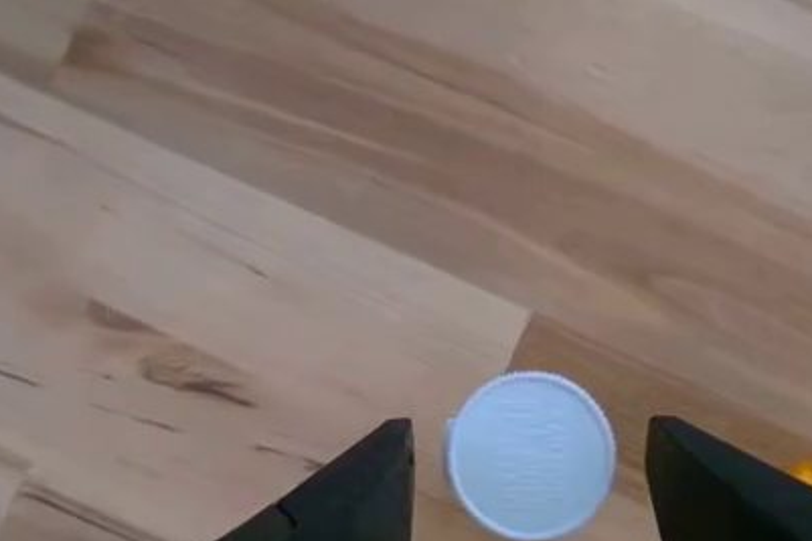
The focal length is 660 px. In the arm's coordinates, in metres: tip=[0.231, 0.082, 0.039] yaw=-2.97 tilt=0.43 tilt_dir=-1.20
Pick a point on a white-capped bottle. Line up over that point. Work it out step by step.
White-capped bottle: at (529, 454)
Where the gripper would land: (542, 441)
Error right in the picture ≈ -0.002 m
Error up in the picture ≈ -0.002 m
Picture right, in the arm's axes = (cos(yaw), sin(yaw)) = (cos(-2.97), sin(-2.97)) = (-0.985, -0.171)
Picture up, in the arm's axes = (-sin(yaw), cos(yaw)) = (0.171, -0.985)
Move = error right × picture right + error up × picture up = -0.002 × (-0.985, -0.171) + (-0.002) × (0.171, -0.985) = (0.002, 0.002) m
Goal = tip + move = (0.231, 0.082) + (0.002, 0.002) = (0.233, 0.084) m
Length of the move = √(0.002² + 0.002²) = 0.003 m
Already lined up (within 0.02 m)? 0.003 < 0.02, so yes
